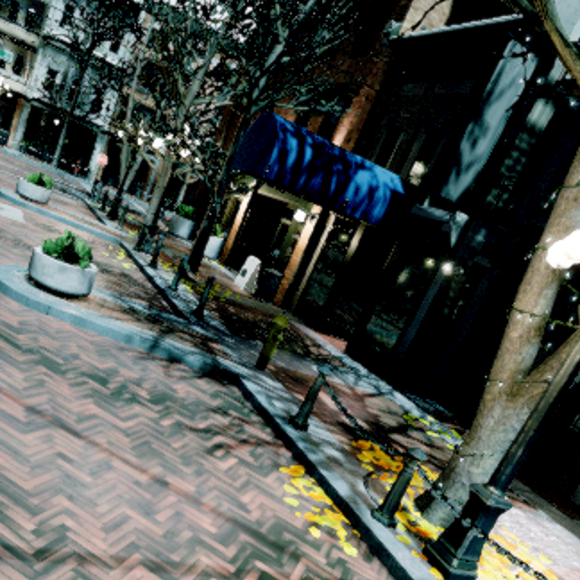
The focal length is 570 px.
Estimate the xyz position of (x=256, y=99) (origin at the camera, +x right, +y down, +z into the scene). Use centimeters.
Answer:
(-89, -429, 1419)

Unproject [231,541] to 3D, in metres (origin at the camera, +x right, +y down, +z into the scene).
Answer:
(-0.47, 2.05, 4.39)

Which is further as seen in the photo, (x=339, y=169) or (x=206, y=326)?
(x=339, y=169)

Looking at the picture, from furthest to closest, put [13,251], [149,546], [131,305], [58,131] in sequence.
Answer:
1. [58,131]
2. [13,251]
3. [131,305]
4. [149,546]

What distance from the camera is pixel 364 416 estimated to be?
31.1 ft

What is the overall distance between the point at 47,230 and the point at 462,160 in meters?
9.93

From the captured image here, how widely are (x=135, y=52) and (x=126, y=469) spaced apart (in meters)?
39.7

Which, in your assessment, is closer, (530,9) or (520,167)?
(530,9)

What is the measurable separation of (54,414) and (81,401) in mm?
522

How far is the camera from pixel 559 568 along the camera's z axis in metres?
6.63

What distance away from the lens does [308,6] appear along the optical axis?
14.8 meters

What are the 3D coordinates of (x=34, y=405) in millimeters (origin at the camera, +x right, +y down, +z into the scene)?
(-2477, 1115, 5159)

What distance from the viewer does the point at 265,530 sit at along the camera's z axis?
15.7 feet

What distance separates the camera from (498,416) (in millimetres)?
6157

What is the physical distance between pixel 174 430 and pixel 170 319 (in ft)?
14.5

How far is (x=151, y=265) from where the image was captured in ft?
47.9

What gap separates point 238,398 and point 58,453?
146 inches

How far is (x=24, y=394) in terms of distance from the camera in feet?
17.3

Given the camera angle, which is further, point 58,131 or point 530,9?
point 58,131

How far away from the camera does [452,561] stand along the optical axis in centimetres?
510

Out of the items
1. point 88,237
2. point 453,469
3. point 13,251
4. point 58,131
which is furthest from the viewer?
point 58,131

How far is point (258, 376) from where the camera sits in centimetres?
898

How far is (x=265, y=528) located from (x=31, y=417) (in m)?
2.37
